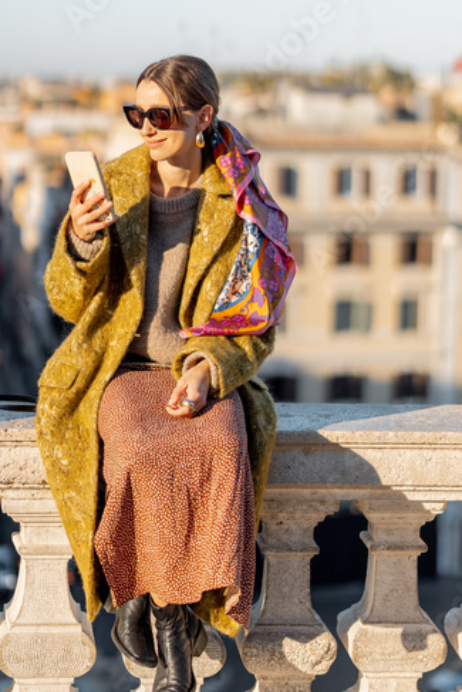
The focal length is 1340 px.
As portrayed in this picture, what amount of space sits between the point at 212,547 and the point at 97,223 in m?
0.74

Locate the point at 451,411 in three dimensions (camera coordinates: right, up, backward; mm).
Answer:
(564, -166, -3447)

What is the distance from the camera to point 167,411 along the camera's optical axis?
9.71 feet

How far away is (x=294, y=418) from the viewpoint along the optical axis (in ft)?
10.9

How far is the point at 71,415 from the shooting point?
9.81 feet

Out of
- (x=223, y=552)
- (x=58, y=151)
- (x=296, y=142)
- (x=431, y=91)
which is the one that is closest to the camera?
(x=223, y=552)

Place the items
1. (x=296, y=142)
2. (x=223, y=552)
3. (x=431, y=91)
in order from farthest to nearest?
(x=431, y=91)
(x=296, y=142)
(x=223, y=552)

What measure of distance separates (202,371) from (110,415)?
0.74 feet

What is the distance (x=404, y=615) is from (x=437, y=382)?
42676mm

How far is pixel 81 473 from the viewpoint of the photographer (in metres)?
2.95

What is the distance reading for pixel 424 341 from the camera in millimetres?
44918

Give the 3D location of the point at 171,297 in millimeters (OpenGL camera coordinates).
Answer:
(-140, 114, -3129)

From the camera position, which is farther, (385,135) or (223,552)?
(385,135)

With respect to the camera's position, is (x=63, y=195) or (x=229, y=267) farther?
(x=63, y=195)

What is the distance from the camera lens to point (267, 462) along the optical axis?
3.02 m

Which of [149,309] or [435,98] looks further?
[435,98]

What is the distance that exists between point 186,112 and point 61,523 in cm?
99

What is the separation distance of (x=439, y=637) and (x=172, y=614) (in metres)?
0.67

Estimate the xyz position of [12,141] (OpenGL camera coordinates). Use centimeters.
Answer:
(-1173, 1095, -7091)

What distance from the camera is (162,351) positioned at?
10.2 ft

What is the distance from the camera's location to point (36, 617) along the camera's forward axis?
315cm

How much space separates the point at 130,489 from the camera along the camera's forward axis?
293cm

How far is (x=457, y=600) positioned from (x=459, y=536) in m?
6.24
